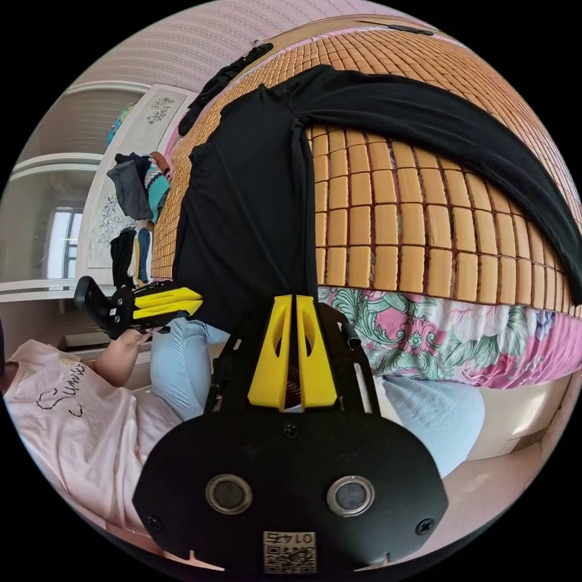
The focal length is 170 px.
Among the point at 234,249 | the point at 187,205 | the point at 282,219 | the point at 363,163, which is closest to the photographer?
the point at 363,163

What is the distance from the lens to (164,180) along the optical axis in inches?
18.62

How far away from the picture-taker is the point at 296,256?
16.2 centimetres

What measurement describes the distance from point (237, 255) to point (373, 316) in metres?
0.18

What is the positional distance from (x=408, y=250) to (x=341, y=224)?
61 millimetres

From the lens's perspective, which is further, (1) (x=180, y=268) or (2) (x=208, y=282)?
(1) (x=180, y=268)

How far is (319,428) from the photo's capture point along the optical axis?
0.04 m

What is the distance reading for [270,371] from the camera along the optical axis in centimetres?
6.8

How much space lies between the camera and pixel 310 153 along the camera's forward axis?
0.483ft

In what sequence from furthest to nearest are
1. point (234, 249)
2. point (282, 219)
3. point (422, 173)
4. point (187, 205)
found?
point (187, 205), point (234, 249), point (282, 219), point (422, 173)

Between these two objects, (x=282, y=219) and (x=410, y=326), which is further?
(x=282, y=219)

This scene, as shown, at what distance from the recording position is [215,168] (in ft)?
0.86

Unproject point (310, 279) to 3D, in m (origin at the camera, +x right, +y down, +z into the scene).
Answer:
(0.016, -0.015, 0.151)

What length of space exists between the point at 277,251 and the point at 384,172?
13.0 cm

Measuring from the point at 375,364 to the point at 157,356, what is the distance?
461 mm

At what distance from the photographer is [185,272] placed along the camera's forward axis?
318mm

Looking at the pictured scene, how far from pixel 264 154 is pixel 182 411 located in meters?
0.45

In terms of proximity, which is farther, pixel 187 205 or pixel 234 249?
pixel 187 205

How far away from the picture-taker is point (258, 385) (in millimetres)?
62

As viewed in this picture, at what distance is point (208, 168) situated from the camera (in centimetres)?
27.6

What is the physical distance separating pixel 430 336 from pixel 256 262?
7.43 inches

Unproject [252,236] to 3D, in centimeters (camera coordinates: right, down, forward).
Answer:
(-4.9, -7.3, 19.7)

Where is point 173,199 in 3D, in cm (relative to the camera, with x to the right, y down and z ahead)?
(-40.4, -33.2, 43.9)
